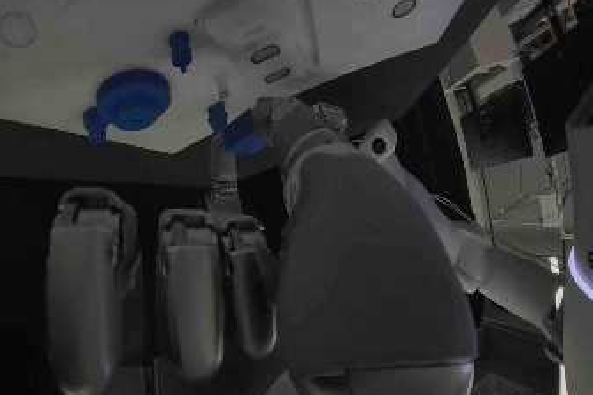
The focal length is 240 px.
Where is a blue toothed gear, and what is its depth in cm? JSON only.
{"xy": [135, 100], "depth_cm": 15.8}
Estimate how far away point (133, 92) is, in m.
0.16
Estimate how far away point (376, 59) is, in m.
0.25
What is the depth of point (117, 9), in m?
0.10
